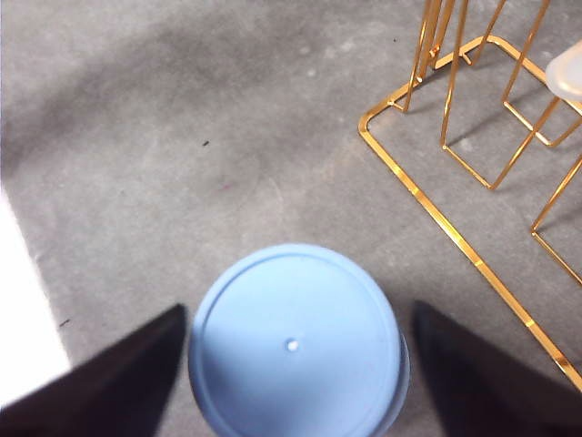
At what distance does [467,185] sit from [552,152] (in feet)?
0.194

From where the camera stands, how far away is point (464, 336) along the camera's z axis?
0.322 ft

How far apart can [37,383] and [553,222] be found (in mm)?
342

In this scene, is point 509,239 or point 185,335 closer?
point 185,335

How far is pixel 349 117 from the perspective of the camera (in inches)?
11.91

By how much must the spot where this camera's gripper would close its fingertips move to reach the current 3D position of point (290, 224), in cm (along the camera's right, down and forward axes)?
(-0.6, -2.5, 15.6)

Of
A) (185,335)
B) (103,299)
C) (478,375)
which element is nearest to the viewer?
(478,375)

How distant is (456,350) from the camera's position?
9.3cm

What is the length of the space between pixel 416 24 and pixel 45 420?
343 mm

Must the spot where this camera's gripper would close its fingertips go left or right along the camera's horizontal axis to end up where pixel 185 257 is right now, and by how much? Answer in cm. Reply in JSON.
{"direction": "left", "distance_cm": 7.8}

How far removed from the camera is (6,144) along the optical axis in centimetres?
34.4

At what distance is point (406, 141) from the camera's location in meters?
0.289

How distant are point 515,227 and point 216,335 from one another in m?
0.215

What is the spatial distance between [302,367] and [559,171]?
0.241 m

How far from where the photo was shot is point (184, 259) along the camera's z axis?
0.281 metres

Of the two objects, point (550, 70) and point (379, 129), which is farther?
point (379, 129)

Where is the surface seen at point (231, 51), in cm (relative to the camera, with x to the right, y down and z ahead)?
(-5.6, -13.8, 34.3)

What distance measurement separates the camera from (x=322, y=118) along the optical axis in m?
0.306

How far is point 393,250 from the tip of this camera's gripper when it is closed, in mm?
151

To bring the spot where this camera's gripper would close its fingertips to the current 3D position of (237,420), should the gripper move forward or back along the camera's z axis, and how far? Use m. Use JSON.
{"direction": "back", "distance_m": 0.020}

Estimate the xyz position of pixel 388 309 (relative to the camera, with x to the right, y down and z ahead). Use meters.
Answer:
(0.024, 0.024, 0.107)

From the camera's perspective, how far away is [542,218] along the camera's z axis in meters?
0.234

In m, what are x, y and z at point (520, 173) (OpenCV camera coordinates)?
(0.145, -0.029, 0.268)

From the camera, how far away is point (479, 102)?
11.45 inches

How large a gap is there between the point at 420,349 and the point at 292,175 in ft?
0.637

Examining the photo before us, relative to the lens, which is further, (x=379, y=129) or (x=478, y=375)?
(x=379, y=129)

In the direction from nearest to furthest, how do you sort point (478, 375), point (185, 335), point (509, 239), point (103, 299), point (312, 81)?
point (478, 375), point (185, 335), point (509, 239), point (103, 299), point (312, 81)
